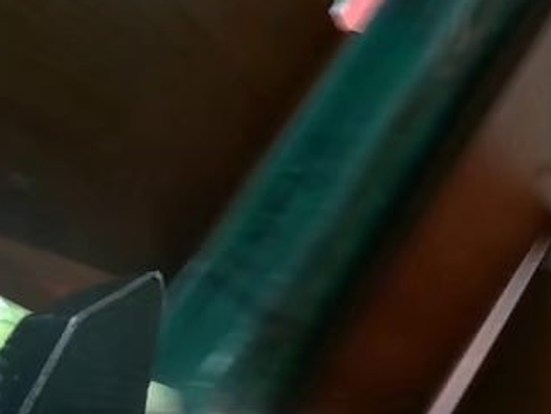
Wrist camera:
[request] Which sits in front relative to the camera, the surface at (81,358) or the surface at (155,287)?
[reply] The surface at (81,358)
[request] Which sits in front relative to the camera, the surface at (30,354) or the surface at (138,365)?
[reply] The surface at (30,354)
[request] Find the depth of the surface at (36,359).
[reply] Around 72 millimetres
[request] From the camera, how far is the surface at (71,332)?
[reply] Around 76 millimetres
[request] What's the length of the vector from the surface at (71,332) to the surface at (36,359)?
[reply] Around 5 millimetres
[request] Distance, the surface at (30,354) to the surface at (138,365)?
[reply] Around 24 millimetres
